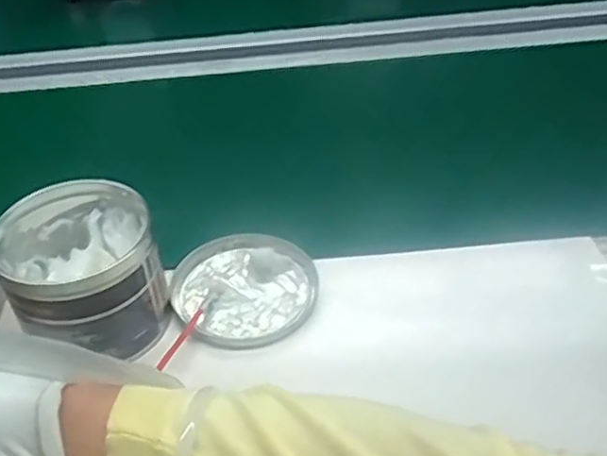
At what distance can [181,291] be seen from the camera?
580 mm

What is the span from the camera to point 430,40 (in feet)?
3.248

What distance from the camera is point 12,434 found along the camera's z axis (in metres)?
0.314

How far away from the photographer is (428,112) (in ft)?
3.879

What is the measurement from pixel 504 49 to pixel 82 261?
2.284 ft

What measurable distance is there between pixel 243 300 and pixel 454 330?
0.183 meters

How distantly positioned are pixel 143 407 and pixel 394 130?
1012mm

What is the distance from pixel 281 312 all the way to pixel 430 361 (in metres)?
0.133

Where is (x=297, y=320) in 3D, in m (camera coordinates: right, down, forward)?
(-0.006, 0.081, 0.562)

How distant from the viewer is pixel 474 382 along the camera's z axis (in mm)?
552

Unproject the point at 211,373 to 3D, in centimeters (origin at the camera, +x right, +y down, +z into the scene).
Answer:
(-7.6, 12.1, 53.0)

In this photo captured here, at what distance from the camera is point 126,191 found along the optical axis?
1.797 feet

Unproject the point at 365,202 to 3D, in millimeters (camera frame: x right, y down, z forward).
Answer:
(131, -51, 1463)

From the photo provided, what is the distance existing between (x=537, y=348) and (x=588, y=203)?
0.914m

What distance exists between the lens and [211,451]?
0.293 meters

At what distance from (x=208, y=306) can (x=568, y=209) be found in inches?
40.24

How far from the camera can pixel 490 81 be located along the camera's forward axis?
1076 mm

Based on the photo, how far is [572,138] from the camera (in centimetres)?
122.6
